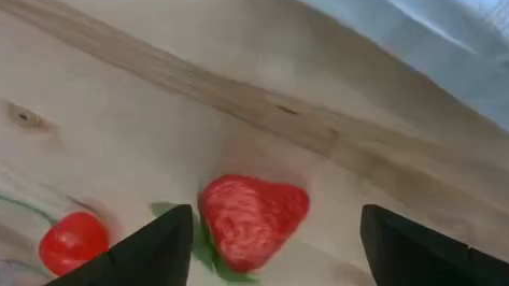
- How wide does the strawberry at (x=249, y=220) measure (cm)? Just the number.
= 3.0
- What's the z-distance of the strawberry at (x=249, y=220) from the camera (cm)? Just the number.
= 10.8
